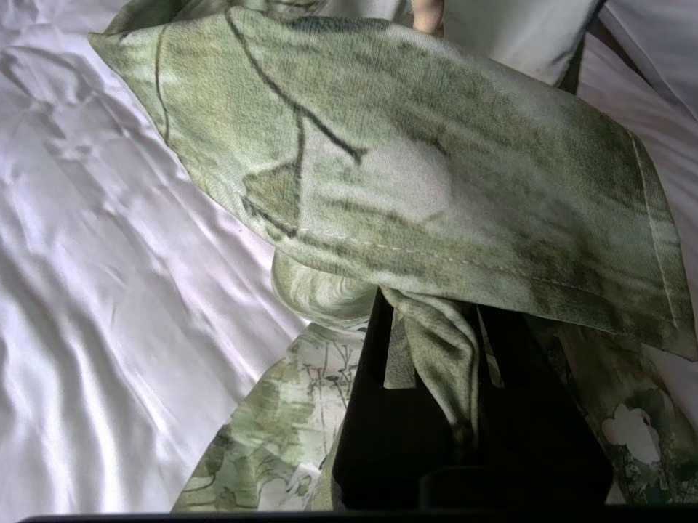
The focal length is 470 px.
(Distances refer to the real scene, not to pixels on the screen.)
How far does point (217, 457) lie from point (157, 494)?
0.175ft

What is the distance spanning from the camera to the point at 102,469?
30.9 cm

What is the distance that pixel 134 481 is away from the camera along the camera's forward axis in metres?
0.308

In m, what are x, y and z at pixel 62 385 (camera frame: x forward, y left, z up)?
(0.333, 0.194, -0.085)

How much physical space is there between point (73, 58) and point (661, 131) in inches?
25.48

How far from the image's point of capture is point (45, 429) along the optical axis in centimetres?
31.8

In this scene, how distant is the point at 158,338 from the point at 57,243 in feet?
0.385

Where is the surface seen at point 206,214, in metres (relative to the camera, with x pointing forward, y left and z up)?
(0.415, 0.122, 0.040)

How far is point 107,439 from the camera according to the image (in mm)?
318

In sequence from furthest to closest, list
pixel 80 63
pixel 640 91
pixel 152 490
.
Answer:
pixel 640 91 → pixel 80 63 → pixel 152 490

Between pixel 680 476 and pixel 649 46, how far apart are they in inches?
35.30

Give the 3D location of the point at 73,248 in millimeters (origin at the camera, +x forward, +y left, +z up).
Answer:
(386, 216, 10)

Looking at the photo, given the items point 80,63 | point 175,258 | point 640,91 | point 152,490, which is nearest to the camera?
point 152,490

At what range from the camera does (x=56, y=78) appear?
0.469m

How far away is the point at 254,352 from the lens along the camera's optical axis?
36.0cm

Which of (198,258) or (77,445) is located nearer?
(77,445)

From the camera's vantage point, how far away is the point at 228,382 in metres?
0.342

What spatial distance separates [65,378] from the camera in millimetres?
335

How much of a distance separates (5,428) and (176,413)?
0.341 feet

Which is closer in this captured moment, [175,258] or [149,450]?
[149,450]

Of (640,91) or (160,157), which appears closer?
(160,157)

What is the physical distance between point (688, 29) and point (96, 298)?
3.450 feet

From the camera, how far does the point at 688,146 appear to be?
1.701 ft
